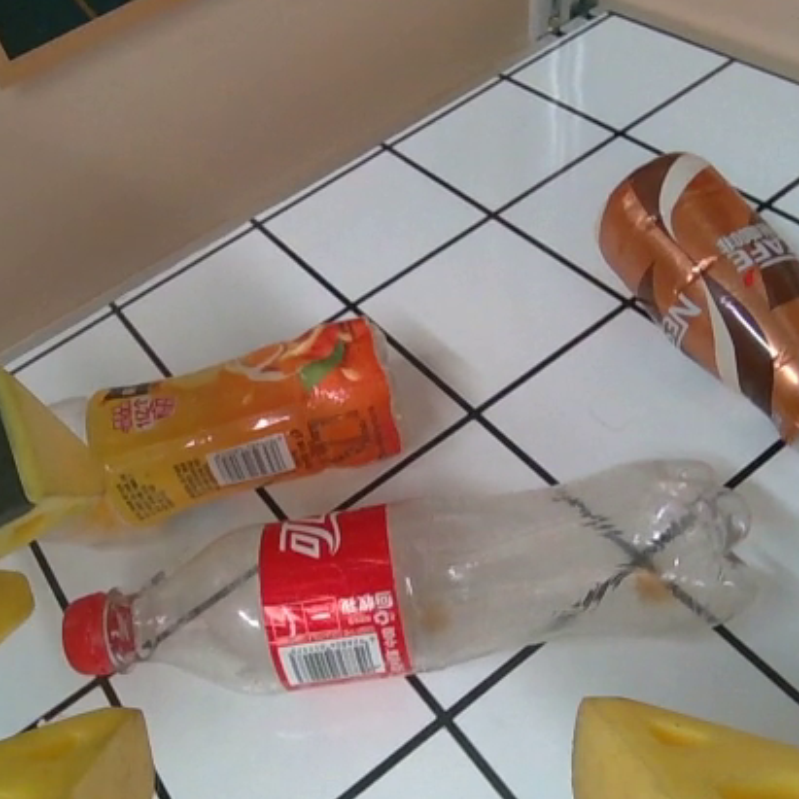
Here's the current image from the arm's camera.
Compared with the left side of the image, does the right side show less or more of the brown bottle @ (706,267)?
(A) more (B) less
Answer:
A
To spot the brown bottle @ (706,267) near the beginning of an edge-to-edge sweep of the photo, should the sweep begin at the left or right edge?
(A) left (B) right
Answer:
B
